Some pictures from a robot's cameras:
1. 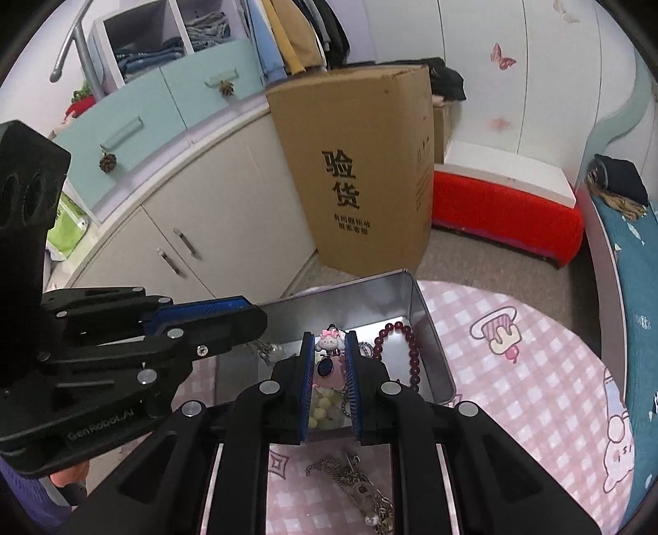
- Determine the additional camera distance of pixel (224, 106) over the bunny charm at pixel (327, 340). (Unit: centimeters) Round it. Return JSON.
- {"value_cm": 51}
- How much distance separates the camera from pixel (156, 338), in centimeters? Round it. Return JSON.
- {"value_cm": 8}
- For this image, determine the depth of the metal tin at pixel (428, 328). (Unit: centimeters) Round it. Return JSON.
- {"value_cm": 14}
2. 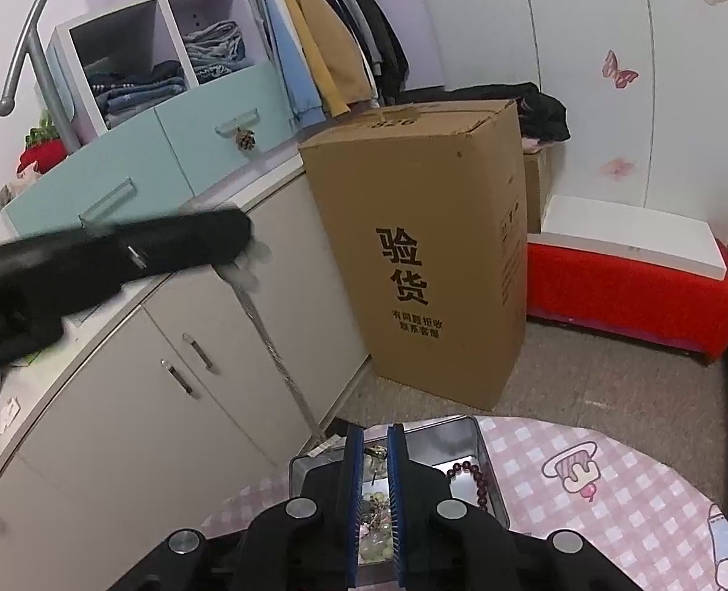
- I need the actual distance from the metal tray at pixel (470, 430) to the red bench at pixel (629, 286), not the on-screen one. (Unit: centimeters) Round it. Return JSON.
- {"value_cm": 101}
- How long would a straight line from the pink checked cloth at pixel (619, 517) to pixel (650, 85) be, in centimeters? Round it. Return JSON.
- {"value_cm": 127}
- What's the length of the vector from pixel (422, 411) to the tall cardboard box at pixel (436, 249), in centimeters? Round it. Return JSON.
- {"value_cm": 58}
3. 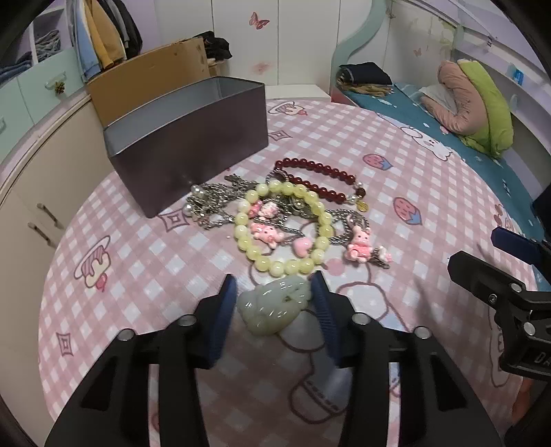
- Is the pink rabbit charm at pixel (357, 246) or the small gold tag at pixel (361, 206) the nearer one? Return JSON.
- {"value": "pink rabbit charm"}
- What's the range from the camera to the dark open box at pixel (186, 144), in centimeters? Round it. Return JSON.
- {"value_cm": 15}
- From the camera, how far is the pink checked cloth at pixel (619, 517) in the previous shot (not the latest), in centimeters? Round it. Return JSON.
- {"value_cm": 21}
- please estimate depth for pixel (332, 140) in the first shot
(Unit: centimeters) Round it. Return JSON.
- {"value_cm": 67}
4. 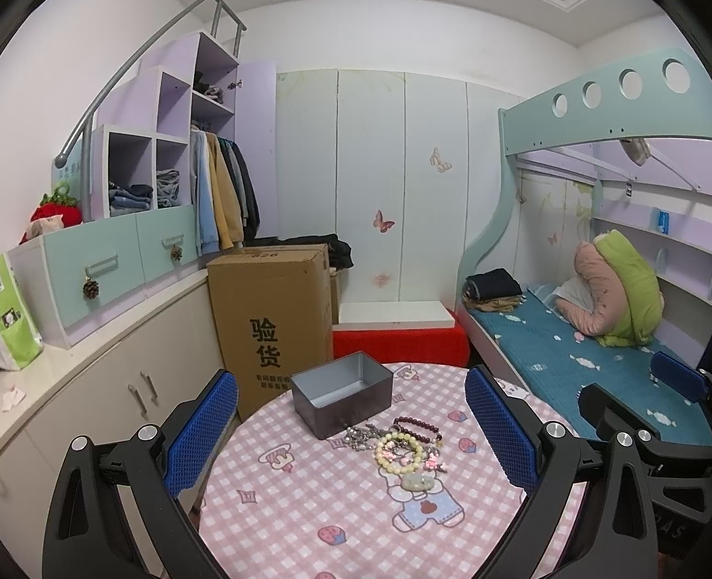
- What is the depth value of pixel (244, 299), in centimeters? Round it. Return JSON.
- {"value_cm": 102}
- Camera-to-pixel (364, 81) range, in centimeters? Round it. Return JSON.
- {"value_cm": 136}
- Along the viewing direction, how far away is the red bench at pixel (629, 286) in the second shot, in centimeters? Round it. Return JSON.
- {"value_cm": 95}
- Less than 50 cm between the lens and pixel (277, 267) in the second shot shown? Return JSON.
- {"value": false}
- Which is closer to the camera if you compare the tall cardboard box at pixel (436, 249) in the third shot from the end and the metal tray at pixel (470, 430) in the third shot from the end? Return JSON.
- {"value": "metal tray"}
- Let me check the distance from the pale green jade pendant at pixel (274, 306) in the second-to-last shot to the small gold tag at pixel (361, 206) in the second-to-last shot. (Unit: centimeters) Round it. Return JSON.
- {"value_cm": 10}
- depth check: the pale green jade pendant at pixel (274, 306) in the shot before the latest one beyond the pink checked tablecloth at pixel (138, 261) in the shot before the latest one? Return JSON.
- {"value": false}
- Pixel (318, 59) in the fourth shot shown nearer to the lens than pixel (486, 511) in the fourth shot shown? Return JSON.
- {"value": false}
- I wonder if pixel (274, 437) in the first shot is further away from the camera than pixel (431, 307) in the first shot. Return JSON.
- {"value": false}
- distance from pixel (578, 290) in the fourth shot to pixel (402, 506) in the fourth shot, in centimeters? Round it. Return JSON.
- {"value_cm": 162}
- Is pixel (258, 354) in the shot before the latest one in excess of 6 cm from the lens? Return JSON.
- {"value": true}
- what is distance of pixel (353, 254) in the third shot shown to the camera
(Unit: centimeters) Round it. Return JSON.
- {"value_cm": 12}
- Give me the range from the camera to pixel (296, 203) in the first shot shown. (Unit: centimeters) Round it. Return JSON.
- {"value_cm": 98}
